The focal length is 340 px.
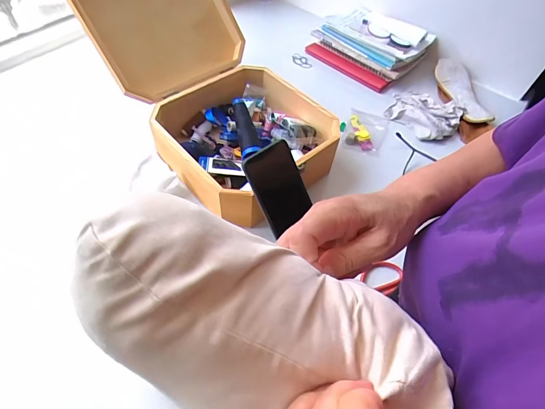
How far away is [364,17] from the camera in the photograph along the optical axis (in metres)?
0.87

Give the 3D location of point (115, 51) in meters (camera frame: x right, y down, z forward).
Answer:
(-0.290, -0.284, 0.636)

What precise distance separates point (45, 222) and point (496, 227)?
2.133 ft

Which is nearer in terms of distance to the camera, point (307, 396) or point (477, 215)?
point (307, 396)

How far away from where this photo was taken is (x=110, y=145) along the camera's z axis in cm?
58.0

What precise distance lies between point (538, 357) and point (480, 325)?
0.04m

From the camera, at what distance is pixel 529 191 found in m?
0.22

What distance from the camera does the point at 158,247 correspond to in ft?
0.49

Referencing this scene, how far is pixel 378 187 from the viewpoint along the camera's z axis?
0.64 meters

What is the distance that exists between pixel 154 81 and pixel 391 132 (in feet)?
1.56

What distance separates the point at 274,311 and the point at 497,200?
0.18m

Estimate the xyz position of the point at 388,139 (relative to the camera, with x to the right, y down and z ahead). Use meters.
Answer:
(0.228, -0.127, 0.671)

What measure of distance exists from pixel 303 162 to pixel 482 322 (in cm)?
33.3

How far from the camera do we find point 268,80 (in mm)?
628

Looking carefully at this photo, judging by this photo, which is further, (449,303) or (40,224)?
(40,224)

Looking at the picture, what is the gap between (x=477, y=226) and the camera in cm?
24.1

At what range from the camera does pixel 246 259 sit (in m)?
0.17

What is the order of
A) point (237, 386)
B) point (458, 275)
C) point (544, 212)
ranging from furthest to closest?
point (458, 275)
point (544, 212)
point (237, 386)

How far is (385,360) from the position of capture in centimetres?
17.6

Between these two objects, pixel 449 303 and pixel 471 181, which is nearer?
pixel 449 303

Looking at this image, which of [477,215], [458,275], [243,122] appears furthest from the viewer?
[243,122]

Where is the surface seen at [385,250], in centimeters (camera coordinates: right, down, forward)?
(8.2, 3.4, 25.1)

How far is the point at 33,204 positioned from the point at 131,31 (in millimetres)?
354
